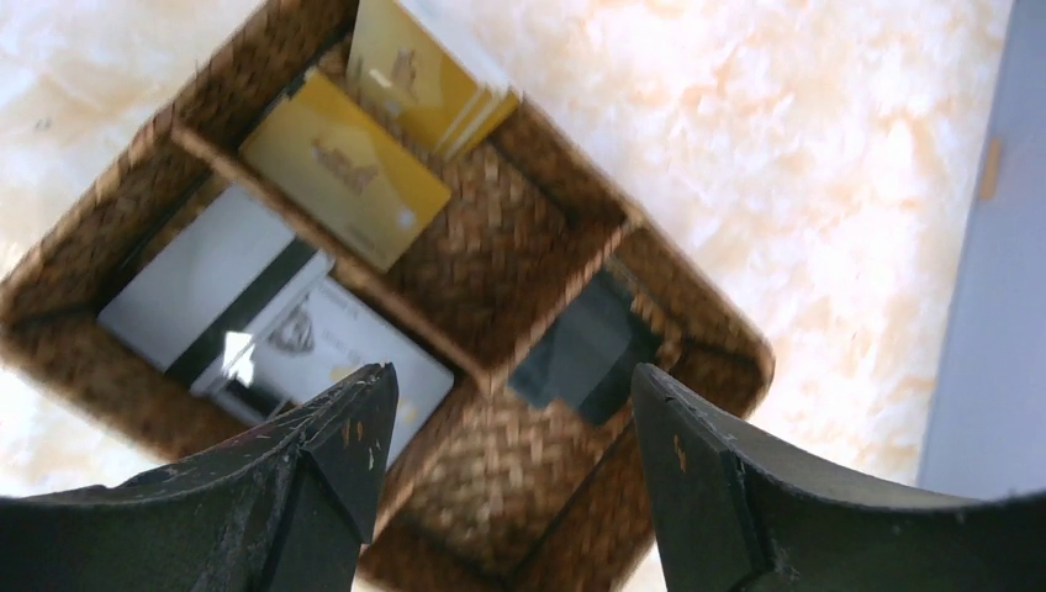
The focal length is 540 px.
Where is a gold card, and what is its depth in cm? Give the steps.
Pixel: (317, 147)
Endpoints: (274, 108), (419, 234)
Size in the image = sqrt((419 - 274)^2 + (234 - 108)^2) = 192 px
Physical size ≈ 8.8 cm
Distance = focal length * physical size / size in the image = 540 * 8.8 / 192 = 24.8 cm
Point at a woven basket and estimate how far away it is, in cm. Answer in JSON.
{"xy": [517, 512], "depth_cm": 31.0}
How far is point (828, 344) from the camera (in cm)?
36.3
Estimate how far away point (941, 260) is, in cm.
38.4
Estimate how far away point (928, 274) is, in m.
0.382
